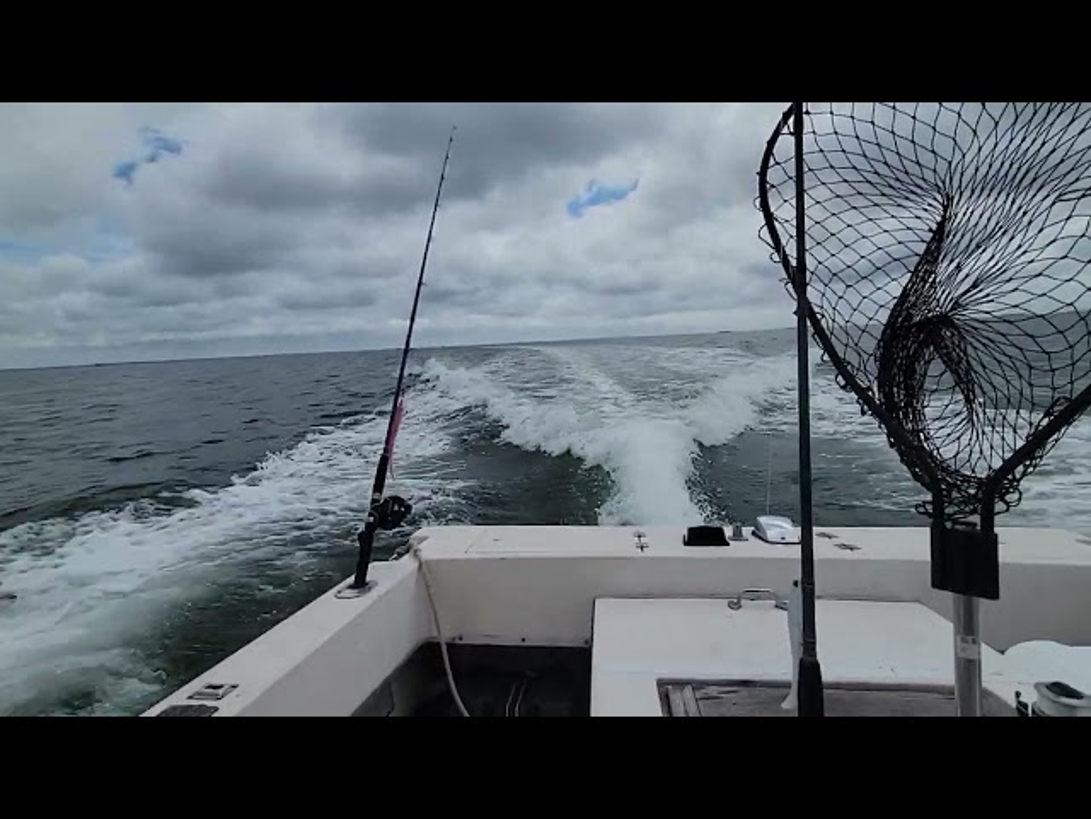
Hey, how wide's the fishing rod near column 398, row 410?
0.03 m
